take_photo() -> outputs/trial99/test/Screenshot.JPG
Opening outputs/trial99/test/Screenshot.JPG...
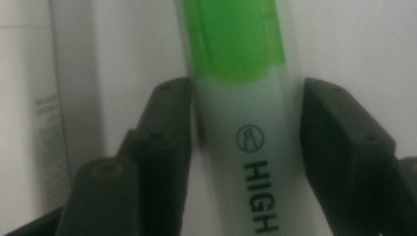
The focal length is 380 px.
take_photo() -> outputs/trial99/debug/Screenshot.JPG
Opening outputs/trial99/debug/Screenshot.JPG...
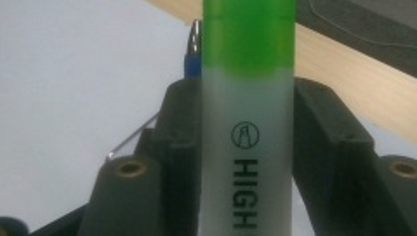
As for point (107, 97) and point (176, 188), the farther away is point (107, 97).
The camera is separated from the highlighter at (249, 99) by 77 mm.
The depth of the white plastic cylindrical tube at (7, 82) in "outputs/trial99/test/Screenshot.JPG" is 89 mm.
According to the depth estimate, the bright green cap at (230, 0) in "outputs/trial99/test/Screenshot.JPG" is 93 mm from the camera.
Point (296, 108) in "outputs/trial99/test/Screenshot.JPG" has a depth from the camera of 106 mm.
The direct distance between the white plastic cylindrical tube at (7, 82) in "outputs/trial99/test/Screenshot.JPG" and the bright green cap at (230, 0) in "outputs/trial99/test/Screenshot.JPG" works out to 57 mm.
